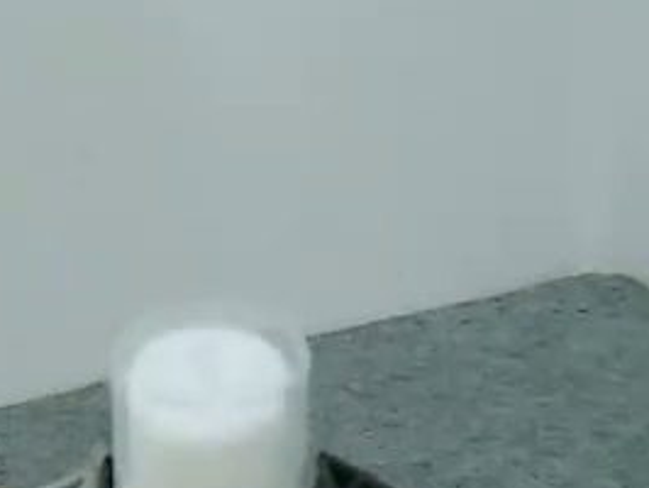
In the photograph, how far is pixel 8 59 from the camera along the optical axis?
0.586 meters

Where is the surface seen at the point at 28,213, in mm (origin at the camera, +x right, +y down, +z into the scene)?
(-171, -18, 628)

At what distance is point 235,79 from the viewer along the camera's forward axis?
0.674 meters

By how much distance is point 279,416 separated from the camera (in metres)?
0.103

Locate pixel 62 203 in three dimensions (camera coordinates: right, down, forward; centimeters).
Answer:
(-15.4, -2.4, 63.8)

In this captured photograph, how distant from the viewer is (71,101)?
617mm

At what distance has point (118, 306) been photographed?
0.687 metres

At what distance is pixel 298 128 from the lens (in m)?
0.715

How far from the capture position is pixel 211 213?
0.701m

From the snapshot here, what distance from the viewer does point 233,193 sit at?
0.705m

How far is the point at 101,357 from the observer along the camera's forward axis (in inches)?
27.30
